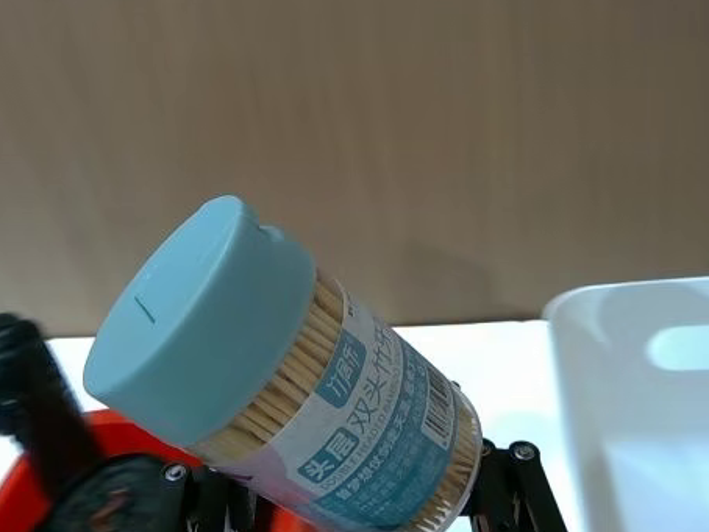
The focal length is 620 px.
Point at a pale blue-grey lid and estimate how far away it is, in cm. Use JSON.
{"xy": [203, 325], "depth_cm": 9.7}
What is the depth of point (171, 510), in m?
0.12
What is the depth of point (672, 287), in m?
0.30
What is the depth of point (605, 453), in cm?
35.3
